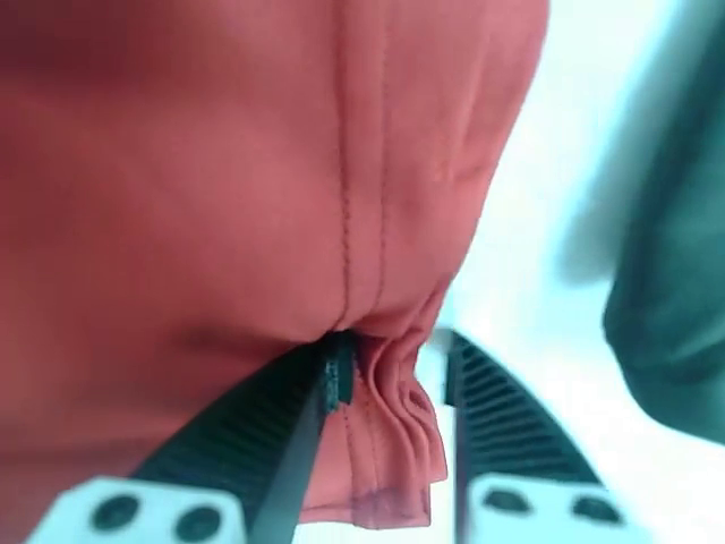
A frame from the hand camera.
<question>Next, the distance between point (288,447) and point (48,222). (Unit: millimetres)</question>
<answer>62</answer>
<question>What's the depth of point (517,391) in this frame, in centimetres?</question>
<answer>10.5</answer>
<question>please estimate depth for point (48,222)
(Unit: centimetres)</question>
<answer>9.8</answer>
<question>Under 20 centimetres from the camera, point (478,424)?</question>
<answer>yes</answer>
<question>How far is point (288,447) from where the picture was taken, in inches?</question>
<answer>3.6</answer>
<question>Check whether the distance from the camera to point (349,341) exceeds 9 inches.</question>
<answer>no</answer>
